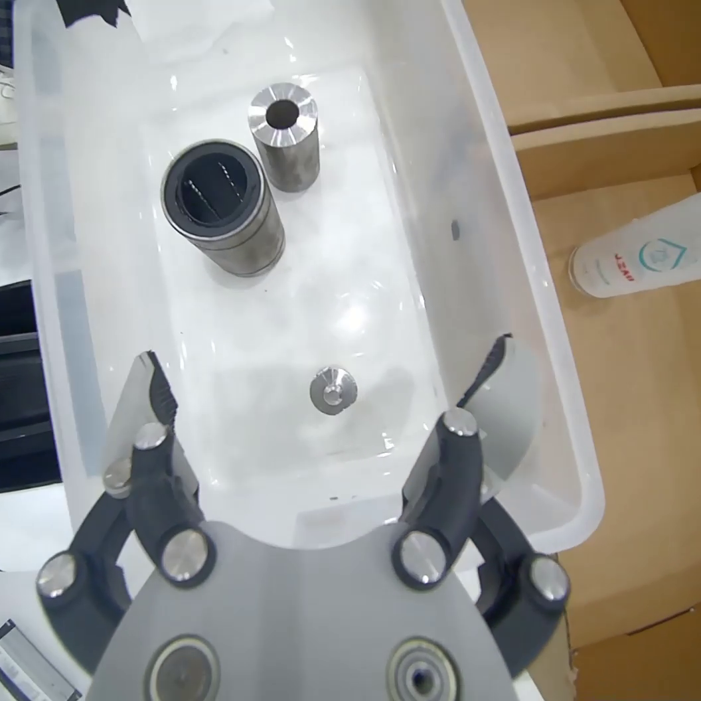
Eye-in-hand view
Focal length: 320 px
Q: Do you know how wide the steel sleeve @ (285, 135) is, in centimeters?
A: about 3.5 cm
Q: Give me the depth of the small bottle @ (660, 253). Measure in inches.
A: about 5.6 in
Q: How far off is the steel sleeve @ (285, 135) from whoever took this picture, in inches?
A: about 6.5 in
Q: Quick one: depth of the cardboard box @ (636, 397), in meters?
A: about 0.199 m
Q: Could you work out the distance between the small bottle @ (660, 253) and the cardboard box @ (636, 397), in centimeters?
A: about 10.9 cm
